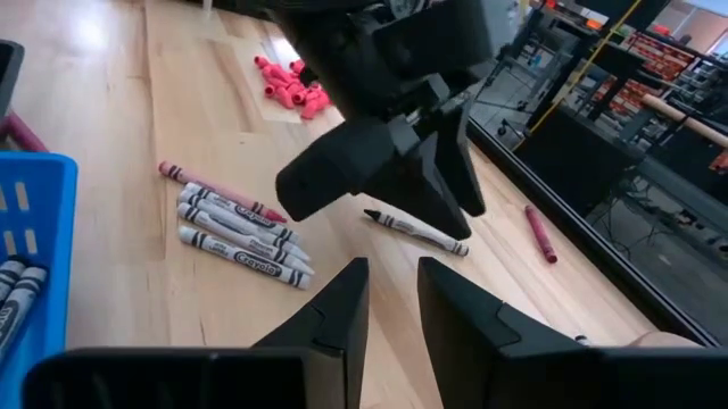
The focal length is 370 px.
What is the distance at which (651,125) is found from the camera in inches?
88.63

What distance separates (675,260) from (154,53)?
312.7 cm

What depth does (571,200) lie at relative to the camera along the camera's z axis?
2249 millimetres

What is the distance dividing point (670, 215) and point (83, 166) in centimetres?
303.4

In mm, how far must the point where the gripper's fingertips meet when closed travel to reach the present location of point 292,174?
87

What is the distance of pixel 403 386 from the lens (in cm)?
19.4

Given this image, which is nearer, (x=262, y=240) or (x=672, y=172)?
(x=262, y=240)

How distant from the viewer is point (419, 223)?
1.027ft

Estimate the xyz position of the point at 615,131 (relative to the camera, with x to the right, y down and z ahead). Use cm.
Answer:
(169.1, -50.2, 242.8)

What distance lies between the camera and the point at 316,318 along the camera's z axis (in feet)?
0.22

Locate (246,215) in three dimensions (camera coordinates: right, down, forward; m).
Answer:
(-0.075, 0.006, 0.239)

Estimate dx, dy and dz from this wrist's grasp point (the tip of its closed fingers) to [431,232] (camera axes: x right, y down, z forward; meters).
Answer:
(0.047, 0.003, 0.199)

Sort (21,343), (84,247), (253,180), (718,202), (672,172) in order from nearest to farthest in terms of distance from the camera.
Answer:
1. (21,343)
2. (84,247)
3. (253,180)
4. (718,202)
5. (672,172)

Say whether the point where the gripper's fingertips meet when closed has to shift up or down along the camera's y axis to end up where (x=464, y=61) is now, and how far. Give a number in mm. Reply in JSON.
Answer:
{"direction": "up", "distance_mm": 88}

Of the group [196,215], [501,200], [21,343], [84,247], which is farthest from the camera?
[501,200]

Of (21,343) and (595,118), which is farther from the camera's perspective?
(595,118)

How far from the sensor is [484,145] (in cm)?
49.2

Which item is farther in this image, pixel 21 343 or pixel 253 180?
pixel 253 180

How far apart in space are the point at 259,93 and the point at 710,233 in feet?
9.66

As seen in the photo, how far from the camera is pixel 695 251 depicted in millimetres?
2365

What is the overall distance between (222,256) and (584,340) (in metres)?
0.26

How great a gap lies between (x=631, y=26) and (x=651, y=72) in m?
0.34

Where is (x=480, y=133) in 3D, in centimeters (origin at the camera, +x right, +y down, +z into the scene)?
(16.0, -9.9, 49.8)

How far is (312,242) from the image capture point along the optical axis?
0.825 ft

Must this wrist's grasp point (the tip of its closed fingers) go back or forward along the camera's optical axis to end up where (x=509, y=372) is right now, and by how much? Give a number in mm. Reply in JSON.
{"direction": "back", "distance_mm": 52}

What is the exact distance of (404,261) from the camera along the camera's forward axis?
27.2 cm

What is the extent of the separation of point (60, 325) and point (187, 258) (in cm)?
9.9
